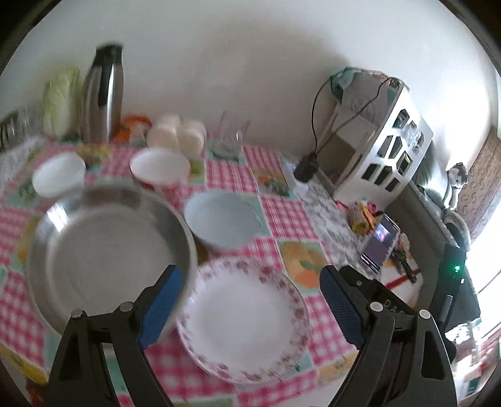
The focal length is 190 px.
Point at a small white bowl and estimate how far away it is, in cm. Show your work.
Position in the image: (223, 221)
Endpoints: (191, 197), (250, 242)
Span in pixels = sqrt((250 - 191)^2 + (242 - 197)^2) = 74 px
True span ≈ 11.5 cm
Distance = focal length * true span / span in pixels = 190 * 11.5 / 74 = 29.5 cm
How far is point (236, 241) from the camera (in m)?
0.286
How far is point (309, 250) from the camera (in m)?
0.382
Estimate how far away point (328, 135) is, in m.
0.701
